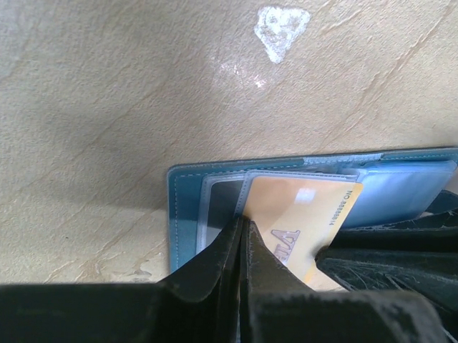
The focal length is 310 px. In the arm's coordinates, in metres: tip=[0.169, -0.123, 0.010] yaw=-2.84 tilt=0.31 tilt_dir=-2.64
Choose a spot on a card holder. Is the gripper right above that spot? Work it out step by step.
Card holder: pixel (187, 175)
Going straight down, the gripper lands at: (238, 213)
Gap right in the image ≈ -0.020 m
Gap up in the image ≈ 0.034 m
Image right, in the arm's axes = (cos(yaw), sin(yaw)) = (cos(-2.84), sin(-2.84)) = (-0.955, -0.297)
Image up, in the arm's axes = (-sin(yaw), cos(yaw)) = (0.297, -0.955)
Move = gap right * image right + gap up * image up = -0.020 * (-0.955, -0.297) + 0.034 * (0.297, -0.955) = (0.029, -0.027) m
Target = tip + move = (0.169, -0.123) + (0.029, -0.027) = (0.198, -0.150) m
Length of the move = sqrt(0.029^2 + (-0.027)^2) = 0.040 m
Lined up (within 0.02 m)? 0.040 >= 0.02, so no
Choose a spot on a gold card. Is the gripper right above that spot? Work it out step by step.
Gold card: pixel (297, 207)
Going straight down, the gripper lands at: (238, 213)
Gap right in the image ≈ 0.028 m
Gap up in the image ≈ 0.003 m
Image right, in the arm's axes = (cos(yaw), sin(yaw)) = (cos(-2.84), sin(-2.84)) = (-0.955, -0.297)
Image up, in the arm's axes = (-sin(yaw), cos(yaw)) = (0.297, -0.955)
Move = gap right * image right + gap up * image up = 0.028 * (-0.955, -0.297) + 0.003 * (0.297, -0.955) = (-0.026, -0.011) m
Target = tip + move = (0.169, -0.123) + (-0.026, -0.011) = (0.143, -0.134) m
Length of the move = sqrt((-0.026)^2 + (-0.011)^2) = 0.028 m
Lined up (within 0.02 m)? 0.028 >= 0.02, so no
